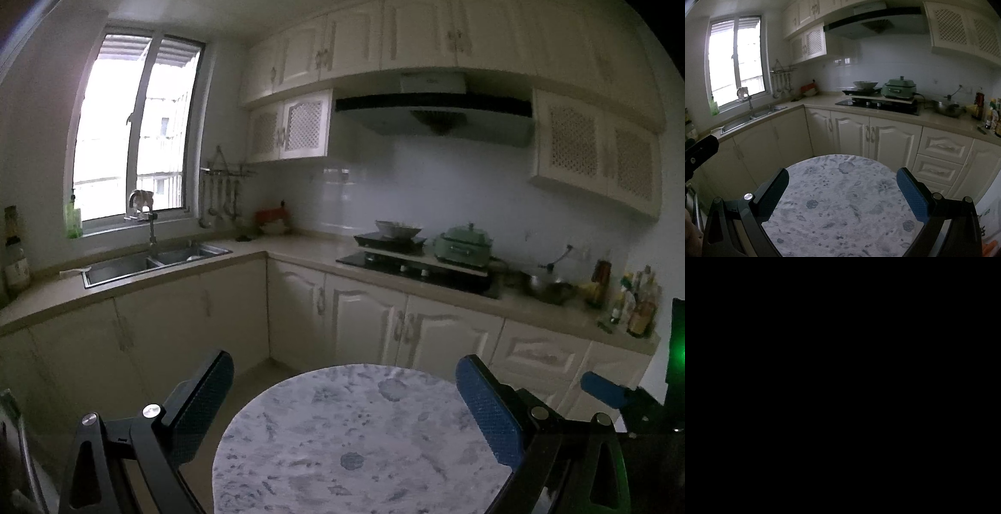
does pixel (809, 110) sit further than 80 cm away from the lens -> yes
Next, the distance between the metal wok located at (947, 108) and the pale green lidded electric pot located at (899, 88). -> approximately 42.4 cm
Tell me how far it is between pixel (794, 226) and pixel (809, 110). -> approximately 125.4 cm
Which is closer: the pale green lidded electric pot located at (899, 88), pixel (889, 63)? -> the pale green lidded electric pot located at (899, 88)
Which is further into the scene, pixel (794, 226) or the metal wok located at (947, 108)? -> the metal wok located at (947, 108)
What's the z-distance of pixel (792, 166) from the camera? -> approximately 56.1 cm
Which object has the greater depth, pixel (767, 157) or pixel (764, 112)? -> pixel (764, 112)
